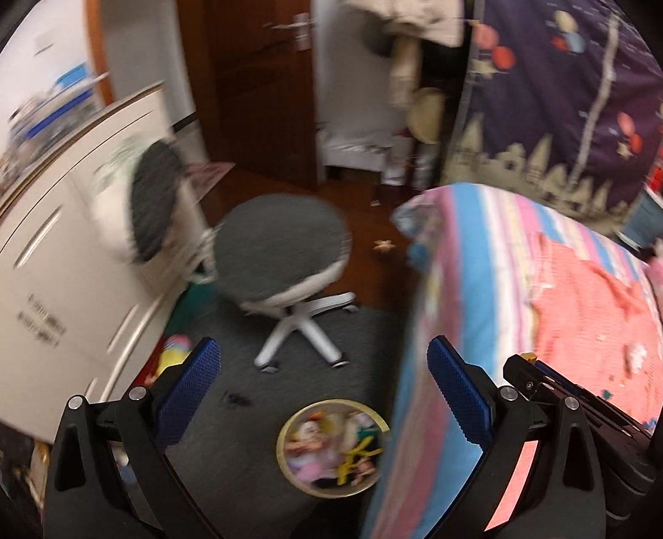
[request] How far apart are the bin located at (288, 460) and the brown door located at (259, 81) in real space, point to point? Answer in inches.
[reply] 61
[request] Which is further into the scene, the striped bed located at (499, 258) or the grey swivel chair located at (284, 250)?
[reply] grey swivel chair
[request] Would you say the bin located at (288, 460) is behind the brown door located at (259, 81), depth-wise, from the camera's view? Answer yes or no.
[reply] No
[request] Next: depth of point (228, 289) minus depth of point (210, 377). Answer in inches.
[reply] 16
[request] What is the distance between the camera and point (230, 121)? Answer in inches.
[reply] 55
